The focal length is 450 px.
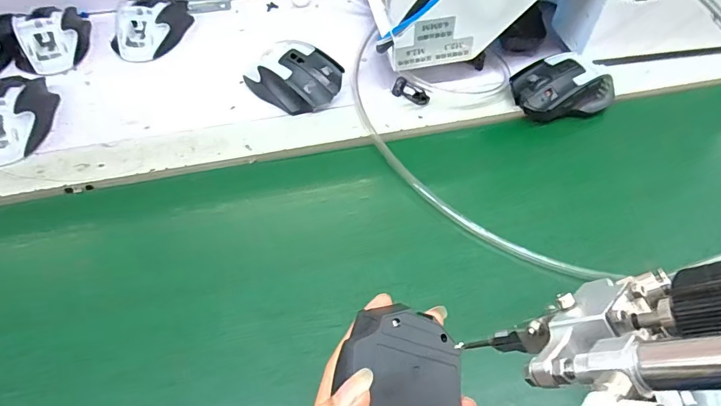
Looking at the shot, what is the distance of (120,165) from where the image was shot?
42.2 cm

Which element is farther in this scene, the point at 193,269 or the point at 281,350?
the point at 193,269

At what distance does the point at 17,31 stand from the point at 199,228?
341mm

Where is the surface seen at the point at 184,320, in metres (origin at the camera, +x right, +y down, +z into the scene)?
(-0.130, 0.086, 0.332)

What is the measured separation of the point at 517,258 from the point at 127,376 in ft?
0.986

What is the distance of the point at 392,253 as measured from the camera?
0.362 m

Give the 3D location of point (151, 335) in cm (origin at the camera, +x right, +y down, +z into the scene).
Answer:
(-15.1, 9.6, 32.6)

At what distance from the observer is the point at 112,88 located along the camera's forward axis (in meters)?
0.492

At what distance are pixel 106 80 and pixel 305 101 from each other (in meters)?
0.229

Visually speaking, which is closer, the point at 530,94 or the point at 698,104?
the point at 530,94

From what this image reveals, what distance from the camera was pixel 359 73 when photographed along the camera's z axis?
50.8cm

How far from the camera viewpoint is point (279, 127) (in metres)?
0.454

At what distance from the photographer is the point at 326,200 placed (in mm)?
401

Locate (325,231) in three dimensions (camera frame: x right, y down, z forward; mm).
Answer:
(-29, 24, 381)

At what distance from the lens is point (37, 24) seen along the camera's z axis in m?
0.512

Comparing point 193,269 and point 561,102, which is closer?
point 193,269

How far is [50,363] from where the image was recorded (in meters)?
0.313

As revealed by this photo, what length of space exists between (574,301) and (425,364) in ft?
0.275

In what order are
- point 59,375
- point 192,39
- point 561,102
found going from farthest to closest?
point 192,39
point 561,102
point 59,375

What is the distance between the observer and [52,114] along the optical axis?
0.464 metres

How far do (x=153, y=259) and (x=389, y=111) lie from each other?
26.2cm

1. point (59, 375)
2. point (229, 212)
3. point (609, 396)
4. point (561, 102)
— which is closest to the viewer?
point (609, 396)

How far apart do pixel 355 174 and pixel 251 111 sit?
0.457ft
